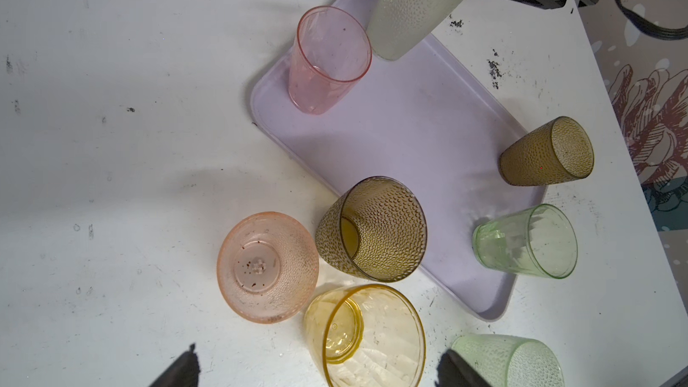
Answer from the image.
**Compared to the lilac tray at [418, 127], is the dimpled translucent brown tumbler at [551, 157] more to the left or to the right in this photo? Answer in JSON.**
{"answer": "right"}

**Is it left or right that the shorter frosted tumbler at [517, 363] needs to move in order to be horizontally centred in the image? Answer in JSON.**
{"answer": "left"}

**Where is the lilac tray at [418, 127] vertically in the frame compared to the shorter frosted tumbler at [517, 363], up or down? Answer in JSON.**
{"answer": "up"}

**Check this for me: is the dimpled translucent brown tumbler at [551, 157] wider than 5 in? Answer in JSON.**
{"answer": false}

